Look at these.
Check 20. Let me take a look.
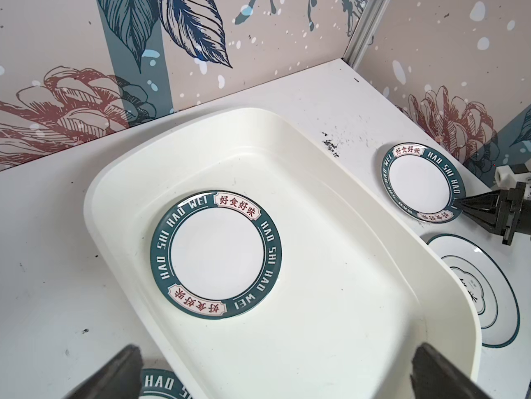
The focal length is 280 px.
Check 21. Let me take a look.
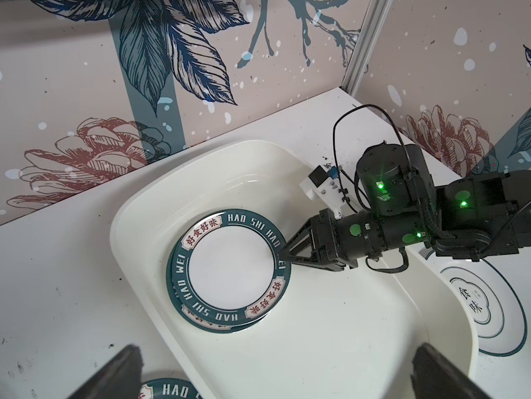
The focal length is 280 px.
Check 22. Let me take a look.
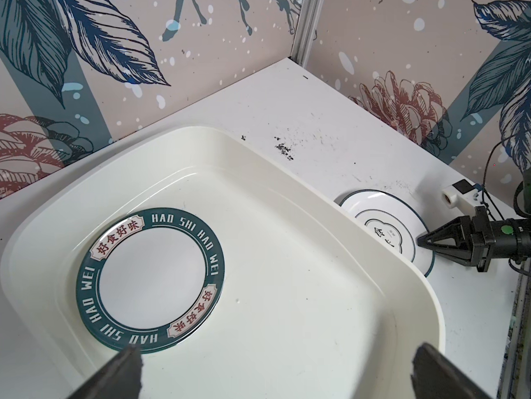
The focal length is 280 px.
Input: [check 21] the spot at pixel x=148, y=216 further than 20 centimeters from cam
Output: yes
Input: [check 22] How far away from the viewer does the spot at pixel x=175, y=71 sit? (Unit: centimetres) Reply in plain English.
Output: The spot at pixel x=175, y=71 is at a depth of 55.6 centimeters.
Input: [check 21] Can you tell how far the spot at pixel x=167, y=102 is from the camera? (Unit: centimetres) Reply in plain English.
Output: The spot at pixel x=167, y=102 sits 53.4 centimeters from the camera.
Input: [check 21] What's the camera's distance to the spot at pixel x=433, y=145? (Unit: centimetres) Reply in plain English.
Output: Relative to the camera, the spot at pixel x=433, y=145 sits at a depth of 76.9 centimeters.
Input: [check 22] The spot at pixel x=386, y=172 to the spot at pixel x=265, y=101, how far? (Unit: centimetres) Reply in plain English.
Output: The straight-line distance between the spot at pixel x=386, y=172 and the spot at pixel x=265, y=101 is 31.4 centimeters.
